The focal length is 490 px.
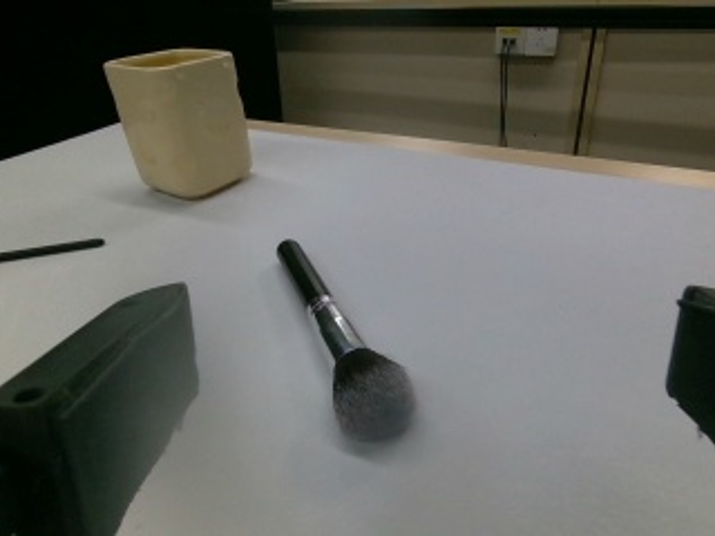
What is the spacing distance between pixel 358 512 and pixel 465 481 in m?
0.041

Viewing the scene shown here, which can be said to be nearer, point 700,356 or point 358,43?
point 700,356

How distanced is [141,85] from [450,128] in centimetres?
130.5

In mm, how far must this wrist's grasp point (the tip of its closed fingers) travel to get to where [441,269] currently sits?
195

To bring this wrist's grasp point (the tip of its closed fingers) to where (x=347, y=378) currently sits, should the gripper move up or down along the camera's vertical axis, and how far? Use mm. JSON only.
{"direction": "down", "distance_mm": 39}

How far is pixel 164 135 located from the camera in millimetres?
391

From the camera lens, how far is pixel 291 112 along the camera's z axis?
5.880ft

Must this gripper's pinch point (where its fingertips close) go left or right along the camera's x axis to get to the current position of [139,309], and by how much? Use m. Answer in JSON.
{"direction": "left", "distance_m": 0.050}

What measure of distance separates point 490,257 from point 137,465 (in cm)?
26.7

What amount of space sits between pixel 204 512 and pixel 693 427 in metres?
0.193

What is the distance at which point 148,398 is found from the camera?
0.074 metres

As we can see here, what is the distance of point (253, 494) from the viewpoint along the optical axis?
18.4cm

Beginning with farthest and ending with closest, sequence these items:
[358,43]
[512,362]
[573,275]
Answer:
1. [358,43]
2. [573,275]
3. [512,362]

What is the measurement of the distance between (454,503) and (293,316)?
13.8 centimetres

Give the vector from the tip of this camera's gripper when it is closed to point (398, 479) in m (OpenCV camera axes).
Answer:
(0.000, 0.074, 0.071)

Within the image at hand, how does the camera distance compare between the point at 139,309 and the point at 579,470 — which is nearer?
the point at 139,309

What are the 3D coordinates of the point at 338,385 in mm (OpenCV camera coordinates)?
(-7, 48, 199)

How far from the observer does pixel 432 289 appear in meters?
0.285

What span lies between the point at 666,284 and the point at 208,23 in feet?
3.902

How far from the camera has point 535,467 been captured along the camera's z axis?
0.181 m

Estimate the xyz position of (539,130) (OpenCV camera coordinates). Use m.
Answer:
(0.554, -0.417, 1.439)

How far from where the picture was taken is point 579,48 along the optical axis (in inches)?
50.59

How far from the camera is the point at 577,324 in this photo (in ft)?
0.808

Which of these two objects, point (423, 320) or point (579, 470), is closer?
point (579, 470)

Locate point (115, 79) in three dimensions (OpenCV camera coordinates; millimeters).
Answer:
(-190, -149, 391)

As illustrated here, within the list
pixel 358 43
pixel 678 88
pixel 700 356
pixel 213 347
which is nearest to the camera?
pixel 700 356

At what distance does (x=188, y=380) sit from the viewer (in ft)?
0.286
